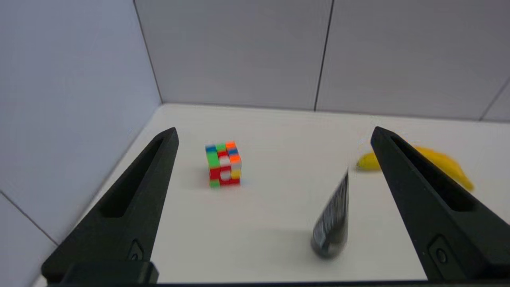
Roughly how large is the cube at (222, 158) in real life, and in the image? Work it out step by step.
Physical size ≈ 7.6 cm
Edges: (221, 143), (226, 185)
Apparent size = √((226 − 221)² + (185 − 143)²) = 42 px
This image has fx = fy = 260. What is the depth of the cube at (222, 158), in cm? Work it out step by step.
Distance = focal length × physical size ÷ apparent size = 260 × 7.6 ÷ 42 = 47.0 cm
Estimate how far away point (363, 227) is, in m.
0.409
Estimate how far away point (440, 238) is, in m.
0.074
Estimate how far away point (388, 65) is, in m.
0.555
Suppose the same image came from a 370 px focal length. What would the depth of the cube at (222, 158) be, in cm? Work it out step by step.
Distance = focal length × physical size ÷ apparent size = 370 × 7.6 ÷ 42 = 67.0 cm
